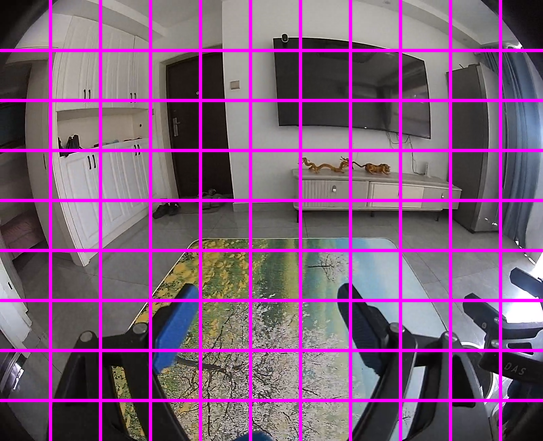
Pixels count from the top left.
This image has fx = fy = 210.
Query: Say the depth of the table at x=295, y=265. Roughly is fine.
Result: 0.5 m.
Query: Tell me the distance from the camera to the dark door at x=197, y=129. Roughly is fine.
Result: 2.3 m.
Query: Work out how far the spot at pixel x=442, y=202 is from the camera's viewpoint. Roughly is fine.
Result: 1.5 m.
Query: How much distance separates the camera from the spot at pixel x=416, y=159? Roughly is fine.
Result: 1.7 m.
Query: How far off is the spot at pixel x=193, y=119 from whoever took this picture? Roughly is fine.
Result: 2.3 m.
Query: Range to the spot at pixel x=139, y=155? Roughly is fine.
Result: 2.0 m.
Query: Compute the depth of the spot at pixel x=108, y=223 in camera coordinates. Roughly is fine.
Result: 1.6 m.
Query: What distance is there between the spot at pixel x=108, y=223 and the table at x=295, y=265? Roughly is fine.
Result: 2.0 m.
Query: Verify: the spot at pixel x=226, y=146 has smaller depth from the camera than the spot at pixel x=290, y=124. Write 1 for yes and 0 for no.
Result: 0
